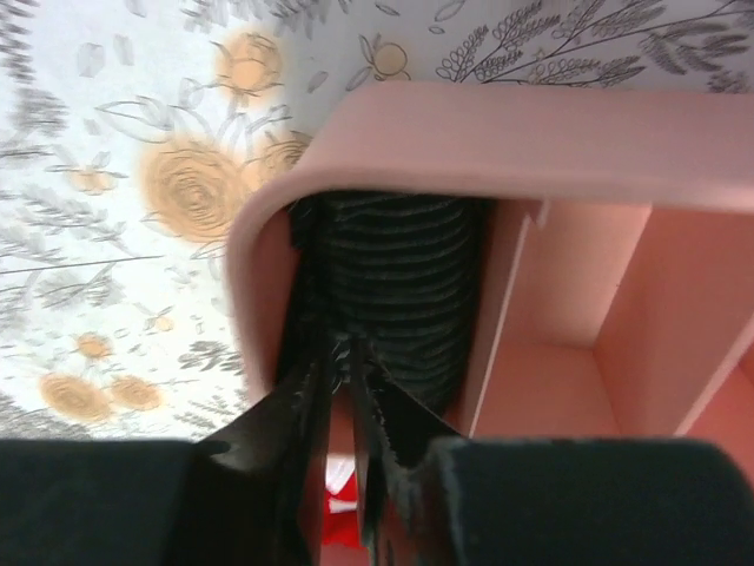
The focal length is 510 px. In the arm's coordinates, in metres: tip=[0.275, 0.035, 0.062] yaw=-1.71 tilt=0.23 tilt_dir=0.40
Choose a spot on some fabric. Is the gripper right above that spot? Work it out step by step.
Fabric: pixel (65, 129)
Spot straight below the gripper: (342, 337)
Gap right in the image ~ -0.110 m
Gap up in the image ~ 0.038 m
Image right, in the arm's axes = (cos(yaw), sin(yaw)) = (cos(-1.71), sin(-1.71)) = (-0.139, -0.990)
Image up, in the arm's axes = (-sin(yaw), cos(yaw)) = (0.990, -0.139)
Move = gap right * image right + gap up * image up = -0.110 * (-0.139, -0.990) + 0.038 * (0.990, -0.139) = (0.053, 0.104) m
Goal = tip + move = (0.275, 0.035) + (0.053, 0.104) = (0.328, 0.139) m
Length of the move = sqrt(0.053**2 + 0.104**2) = 0.117 m
Lined up (within 0.02 m)? 0.117 >= 0.02, so no
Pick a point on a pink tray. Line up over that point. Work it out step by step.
Pink tray: pixel (659, 321)
Spot straight below the gripper: (342, 337)
Gap right in the image ~ 0.100 m
Gap up in the image ~ -0.003 m
Image right, in the arm's axes = (cos(yaw), sin(yaw)) = (cos(-1.71), sin(-1.71)) = (-0.139, -0.990)
Image up, in the arm's axes = (-sin(yaw), cos(yaw)) = (0.990, -0.139)
Move = gap right * image right + gap up * image up = 0.100 * (-0.139, -0.990) + (-0.003) * (0.990, -0.139) = (-0.017, -0.099) m
Goal = tip + move = (0.275, 0.035) + (-0.017, -0.099) = (0.258, -0.064) m
Length of the move = sqrt((-0.017)**2 + (-0.099)**2) = 0.100 m
Lined up before the move (within 0.02 m)? 0.100 >= 0.02, so no
